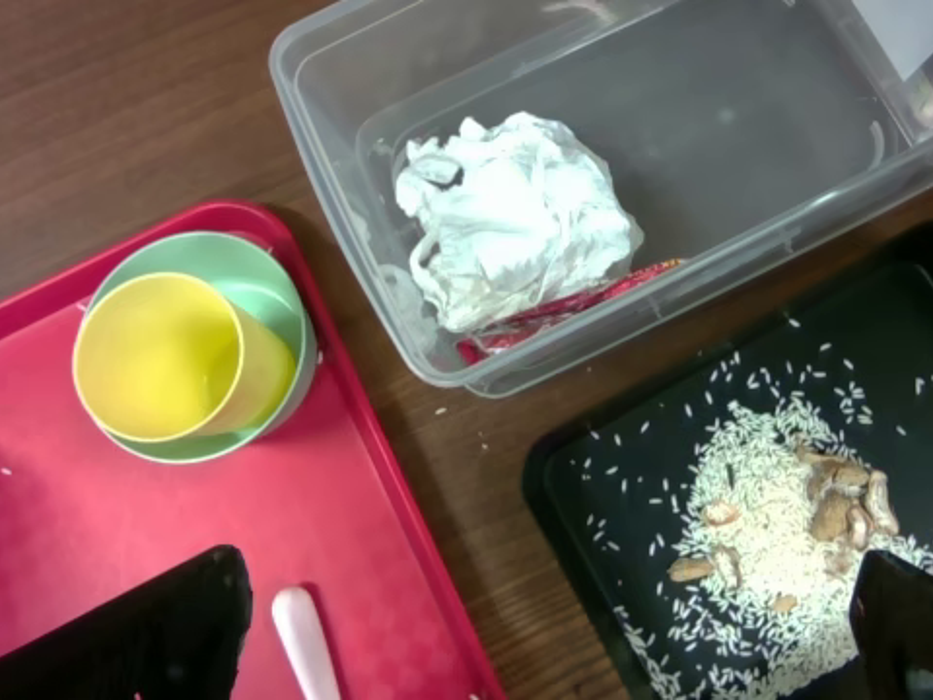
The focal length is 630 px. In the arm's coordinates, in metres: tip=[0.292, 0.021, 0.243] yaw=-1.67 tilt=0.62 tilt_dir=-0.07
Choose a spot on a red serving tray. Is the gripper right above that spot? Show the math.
Red serving tray: pixel (70, 518)
Where the gripper would land: (559, 501)
Gap right in the picture ~ -0.274 m
Gap up in the picture ~ -0.013 m
Picture right, in the arm's axes = (cos(yaw), sin(yaw)) = (cos(-1.67), sin(-1.67)) = (-0.099, -0.995)
Picture up, in the arm's axes = (-sin(yaw), cos(yaw)) = (0.995, -0.099)
Move = gap right * picture right + gap up * picture up = -0.274 * (-0.099, -0.995) + (-0.013) * (0.995, -0.099) = (0.014, 0.274) m
Target = tip + move = (0.292, 0.021) + (0.014, 0.274) = (0.306, 0.295) m
Length of the move = sqrt(0.014**2 + 0.274**2) = 0.274 m
Lined up (within 0.02 m)? 0.274 >= 0.02, so no
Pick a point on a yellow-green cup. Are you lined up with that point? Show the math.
Yellow-green cup: pixel (181, 368)
Where the gripper would land: (559, 501)
Gap right in the picture ~ -0.195 m
Gap up in the picture ~ 0.066 m
Picture right, in the arm's axes = (cos(yaw), sin(yaw)) = (cos(-1.67), sin(-1.67)) = (-0.099, -0.995)
Picture up, in the arm's axes = (-sin(yaw), cos(yaw)) = (0.995, -0.099)
Move = gap right * picture right + gap up * picture up = -0.195 * (-0.099, -0.995) + 0.066 * (0.995, -0.099) = (0.085, 0.187) m
Target = tip + move = (0.292, 0.021) + (0.085, 0.187) = (0.377, 0.208) m
Length of the move = sqrt(0.085**2 + 0.187**2) = 0.205 m
Lined up (within 0.02 m)? 0.205 >= 0.02, so no
